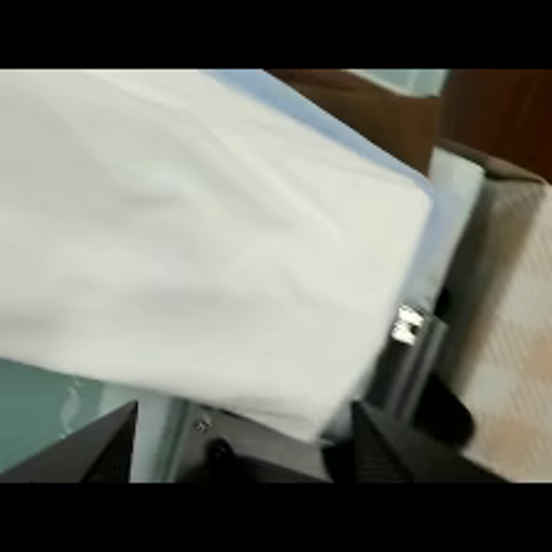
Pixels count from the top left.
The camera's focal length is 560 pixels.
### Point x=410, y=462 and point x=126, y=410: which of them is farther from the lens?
Point x=126, y=410, I'd say.

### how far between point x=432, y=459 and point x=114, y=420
Looks like 0.093 m.

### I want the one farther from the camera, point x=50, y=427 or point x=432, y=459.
Point x=50, y=427 is more distant.

